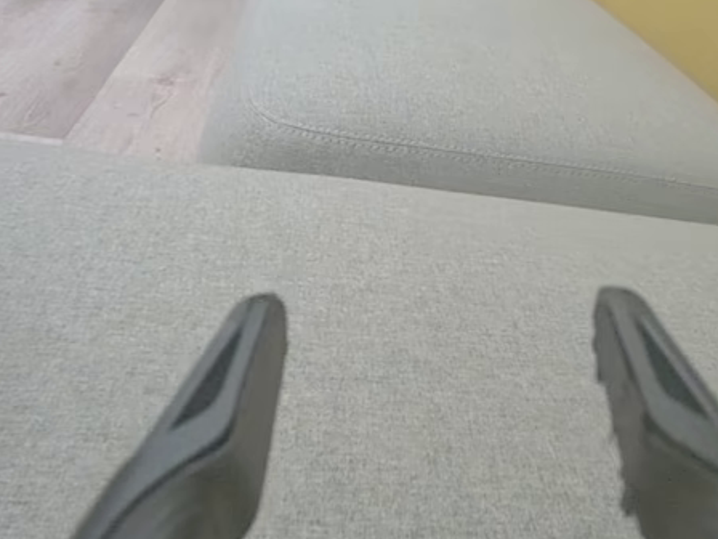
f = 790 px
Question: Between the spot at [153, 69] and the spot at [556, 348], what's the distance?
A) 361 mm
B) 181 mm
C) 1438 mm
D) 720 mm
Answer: C

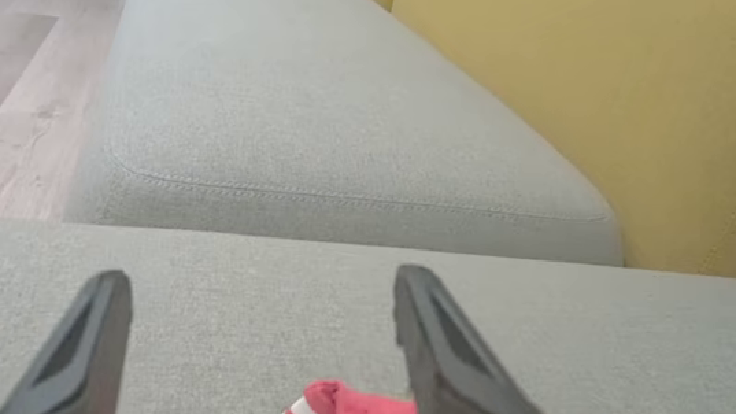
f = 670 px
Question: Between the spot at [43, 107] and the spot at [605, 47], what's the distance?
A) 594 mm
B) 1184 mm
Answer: B

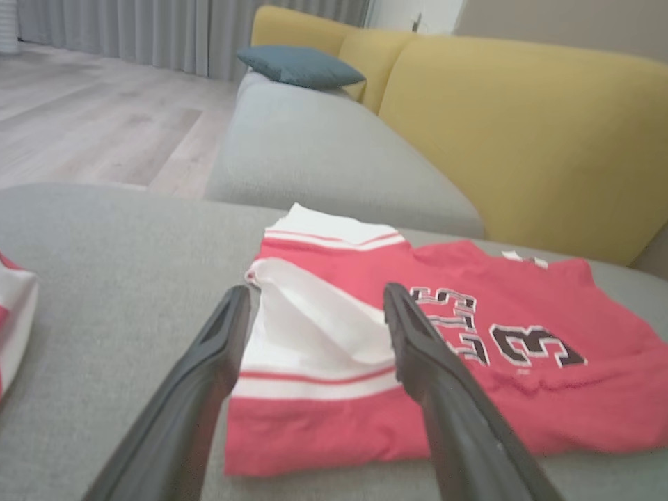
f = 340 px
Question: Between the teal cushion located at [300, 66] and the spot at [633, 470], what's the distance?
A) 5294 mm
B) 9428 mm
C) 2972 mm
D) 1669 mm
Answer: D

